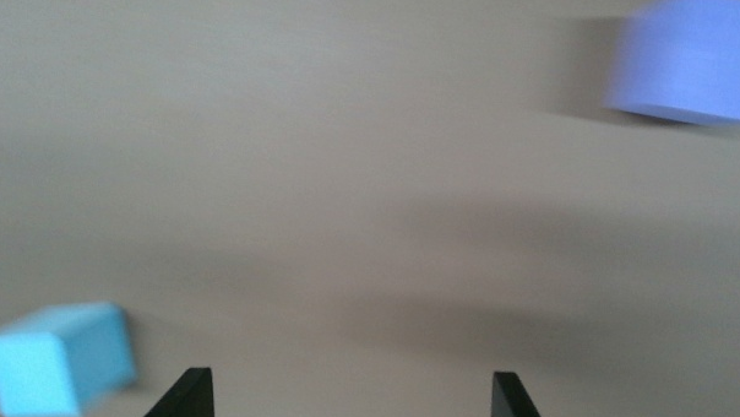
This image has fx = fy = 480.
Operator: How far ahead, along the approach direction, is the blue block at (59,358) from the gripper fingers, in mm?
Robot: 157 mm more.
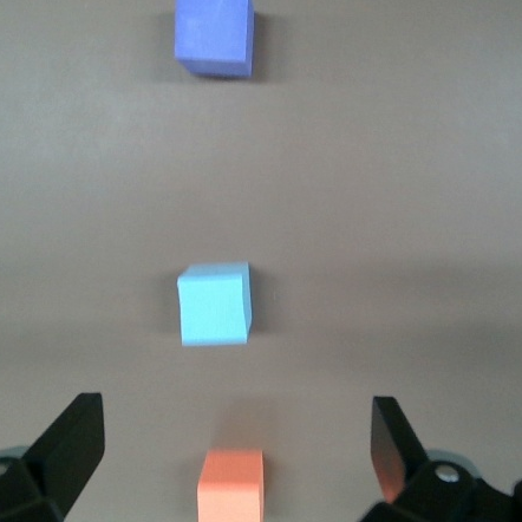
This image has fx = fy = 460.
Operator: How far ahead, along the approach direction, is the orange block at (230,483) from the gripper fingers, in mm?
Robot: 258 mm more.
